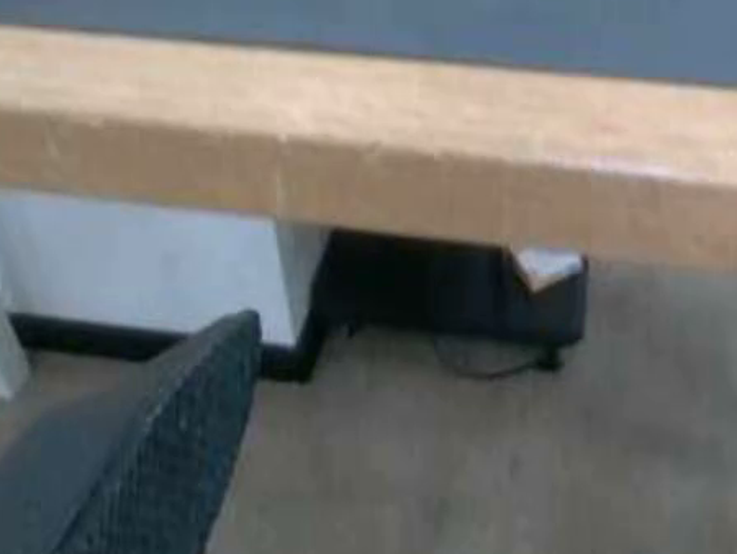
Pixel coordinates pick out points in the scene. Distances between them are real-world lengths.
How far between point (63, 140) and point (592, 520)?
894 mm

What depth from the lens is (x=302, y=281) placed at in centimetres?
120.4

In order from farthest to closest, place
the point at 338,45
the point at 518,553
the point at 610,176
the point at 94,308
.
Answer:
the point at 94,308 → the point at 518,553 → the point at 338,45 → the point at 610,176

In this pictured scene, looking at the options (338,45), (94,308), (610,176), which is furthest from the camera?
(94,308)

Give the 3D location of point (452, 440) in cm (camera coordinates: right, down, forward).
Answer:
(12.3, 17.3, 110.6)

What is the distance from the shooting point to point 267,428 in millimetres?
1163

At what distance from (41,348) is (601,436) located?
85.6cm

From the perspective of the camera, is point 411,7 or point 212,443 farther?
point 411,7

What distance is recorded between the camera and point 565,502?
3.334 ft

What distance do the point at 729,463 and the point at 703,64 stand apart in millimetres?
948

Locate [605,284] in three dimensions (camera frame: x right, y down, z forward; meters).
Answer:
(0.397, 0.010, 1.274)

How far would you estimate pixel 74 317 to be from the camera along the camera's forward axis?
127.9 cm

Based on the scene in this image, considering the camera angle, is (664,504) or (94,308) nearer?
(664,504)

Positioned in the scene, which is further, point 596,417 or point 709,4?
point 596,417

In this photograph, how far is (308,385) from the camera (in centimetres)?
120.3

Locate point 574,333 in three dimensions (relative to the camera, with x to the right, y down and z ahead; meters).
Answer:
(0.303, 0.063, 1.123)

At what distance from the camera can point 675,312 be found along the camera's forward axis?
47.88 inches

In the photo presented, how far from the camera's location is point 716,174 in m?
0.165

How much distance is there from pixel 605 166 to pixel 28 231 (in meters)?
1.165

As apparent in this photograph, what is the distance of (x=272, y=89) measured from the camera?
21.3 cm

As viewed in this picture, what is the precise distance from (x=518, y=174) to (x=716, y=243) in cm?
4.7

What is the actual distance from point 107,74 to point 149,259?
3.232 ft

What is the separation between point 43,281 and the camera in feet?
4.135
